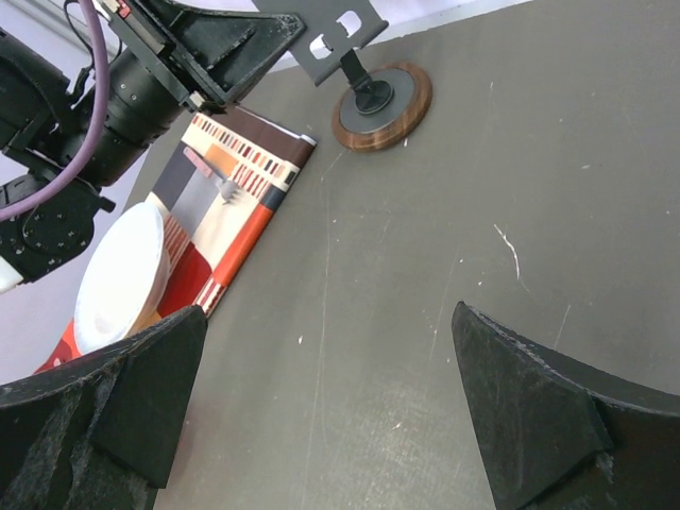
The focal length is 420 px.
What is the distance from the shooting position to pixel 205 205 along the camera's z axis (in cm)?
52.4

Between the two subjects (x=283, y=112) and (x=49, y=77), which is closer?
(x=49, y=77)

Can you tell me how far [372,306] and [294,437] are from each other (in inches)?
4.59

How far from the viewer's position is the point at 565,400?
0.079m

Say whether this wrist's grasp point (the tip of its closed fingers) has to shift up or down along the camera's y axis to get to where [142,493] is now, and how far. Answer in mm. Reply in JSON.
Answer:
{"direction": "down", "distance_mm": 38}

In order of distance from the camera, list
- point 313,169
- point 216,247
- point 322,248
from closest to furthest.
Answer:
point 322,248, point 313,169, point 216,247

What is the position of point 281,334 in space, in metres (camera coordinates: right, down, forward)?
(-0.051, 0.066, 0.364)

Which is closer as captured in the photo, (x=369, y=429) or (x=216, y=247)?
(x=369, y=429)

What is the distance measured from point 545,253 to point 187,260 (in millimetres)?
402

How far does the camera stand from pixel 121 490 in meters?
0.091

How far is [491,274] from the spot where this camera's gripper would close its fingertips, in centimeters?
15.1

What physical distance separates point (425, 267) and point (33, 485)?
25.6 centimetres

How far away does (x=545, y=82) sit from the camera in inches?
11.18

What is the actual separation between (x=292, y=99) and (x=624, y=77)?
0.335 meters

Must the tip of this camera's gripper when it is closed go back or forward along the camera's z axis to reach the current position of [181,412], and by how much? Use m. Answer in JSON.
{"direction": "back", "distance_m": 0.023}

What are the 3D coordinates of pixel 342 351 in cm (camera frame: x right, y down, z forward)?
(0.2, 7.0, 31.6)

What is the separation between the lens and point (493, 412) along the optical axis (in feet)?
0.372

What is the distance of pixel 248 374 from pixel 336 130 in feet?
0.797

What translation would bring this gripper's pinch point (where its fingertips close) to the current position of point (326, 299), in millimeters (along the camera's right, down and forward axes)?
(-7, 13, 196)

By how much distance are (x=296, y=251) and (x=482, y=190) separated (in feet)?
0.577

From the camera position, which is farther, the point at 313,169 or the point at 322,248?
the point at 313,169

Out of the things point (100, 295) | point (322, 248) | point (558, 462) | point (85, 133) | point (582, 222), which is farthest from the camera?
point (100, 295)

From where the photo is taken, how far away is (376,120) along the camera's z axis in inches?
14.50

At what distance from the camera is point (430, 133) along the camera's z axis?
33.4 centimetres

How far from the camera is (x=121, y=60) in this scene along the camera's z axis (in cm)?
29.5

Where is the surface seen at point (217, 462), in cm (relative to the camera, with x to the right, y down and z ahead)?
(-10.7, 17.8, 36.1)

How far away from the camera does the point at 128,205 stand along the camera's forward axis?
706 mm
